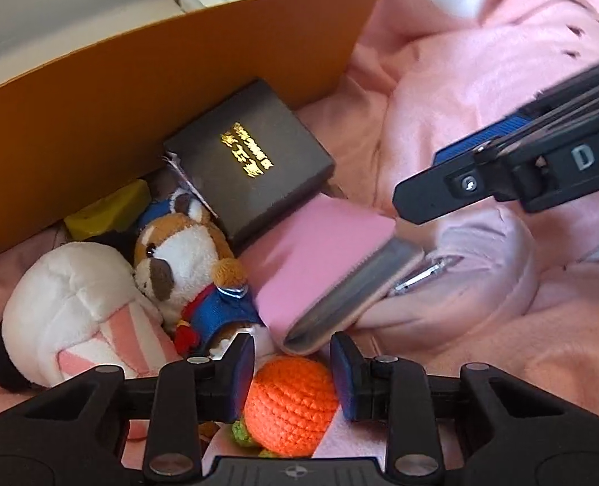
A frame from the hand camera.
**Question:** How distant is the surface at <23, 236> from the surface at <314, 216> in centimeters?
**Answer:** Approx. 17.8 centimeters

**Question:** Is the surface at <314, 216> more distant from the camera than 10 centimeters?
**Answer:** Yes

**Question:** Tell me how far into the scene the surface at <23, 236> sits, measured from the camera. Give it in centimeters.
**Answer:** Approx. 21.6 centimeters

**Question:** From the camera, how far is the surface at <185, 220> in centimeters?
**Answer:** Approx. 20.7 centimeters

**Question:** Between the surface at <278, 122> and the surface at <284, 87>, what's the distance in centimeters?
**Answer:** Approx. 5.0 centimeters

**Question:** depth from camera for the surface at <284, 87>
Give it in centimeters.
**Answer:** Approx. 27.6 centimeters

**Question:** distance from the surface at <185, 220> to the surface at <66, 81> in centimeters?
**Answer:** Approx. 9.2 centimeters

